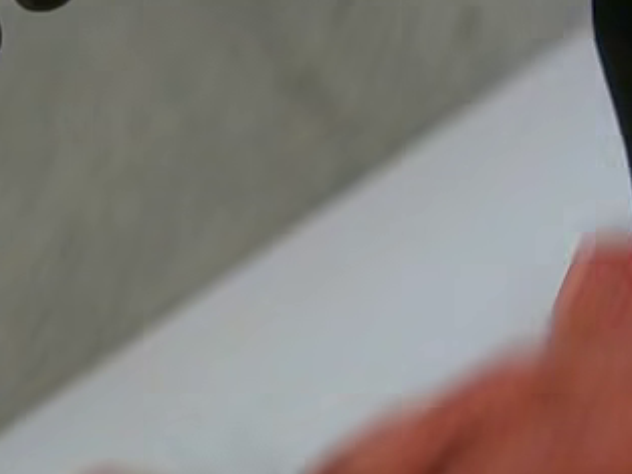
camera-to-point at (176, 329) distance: 64.3 cm
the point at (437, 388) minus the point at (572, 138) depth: -21.0 cm
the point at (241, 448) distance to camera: 43.7 cm
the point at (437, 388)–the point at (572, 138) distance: 29.1 cm
